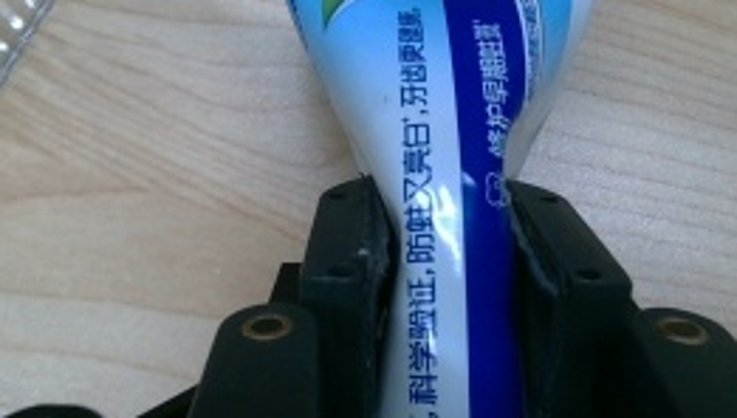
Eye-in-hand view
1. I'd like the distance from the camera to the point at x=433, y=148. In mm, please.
83 mm.
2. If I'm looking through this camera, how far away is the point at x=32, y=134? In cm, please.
12.7 cm.
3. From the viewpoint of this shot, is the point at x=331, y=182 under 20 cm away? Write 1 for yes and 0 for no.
1
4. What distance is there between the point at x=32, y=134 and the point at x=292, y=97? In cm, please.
5.3 cm.
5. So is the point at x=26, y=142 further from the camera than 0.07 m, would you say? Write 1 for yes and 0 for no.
1
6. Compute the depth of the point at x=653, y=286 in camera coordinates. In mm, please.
118 mm.
